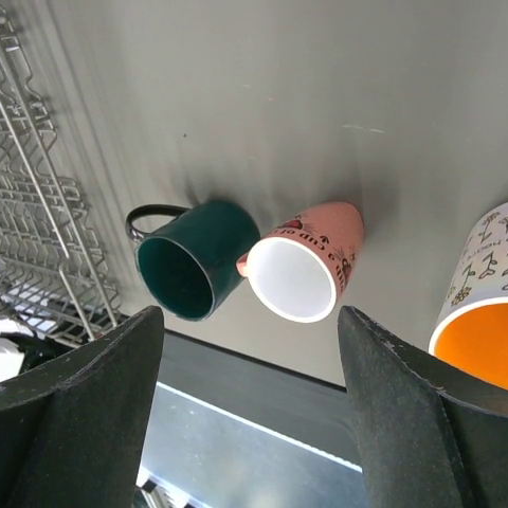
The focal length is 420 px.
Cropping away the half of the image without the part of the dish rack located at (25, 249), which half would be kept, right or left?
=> Left.
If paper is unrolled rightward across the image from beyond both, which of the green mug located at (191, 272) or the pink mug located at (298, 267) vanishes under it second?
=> The pink mug.
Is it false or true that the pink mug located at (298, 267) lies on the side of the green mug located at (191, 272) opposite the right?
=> False.
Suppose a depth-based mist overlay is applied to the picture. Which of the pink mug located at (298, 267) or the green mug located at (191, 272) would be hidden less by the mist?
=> The pink mug.
